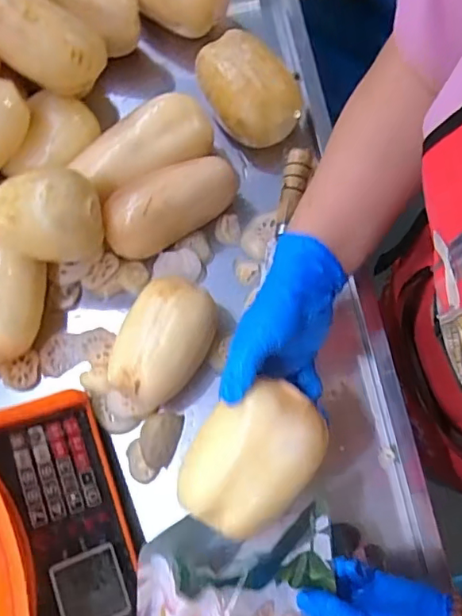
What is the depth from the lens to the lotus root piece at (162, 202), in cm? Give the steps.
Opposite edges: (106, 238), (236, 174)
True size parallel to the image plane ≈ 14.5 cm
Size in the image = sqrt((236 - 106)^2 + (238 - 174)^2) = 145 px
Focal length ≈ 520 px
Depth = focal length * true size / size in the image = 520 * 14.5 / 145 = 52.0 cm
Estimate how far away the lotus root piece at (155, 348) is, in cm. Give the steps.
Opposite edges: (205, 289), (130, 407)
True size parallel to the image plane ≈ 13.3 cm
Size in the image = sqrt((205 - 130)^2 + (407 - 289)^2) = 140 px
Depth = focal length * true size / size in the image = 520 * 13.3 / 140 = 49.4 cm
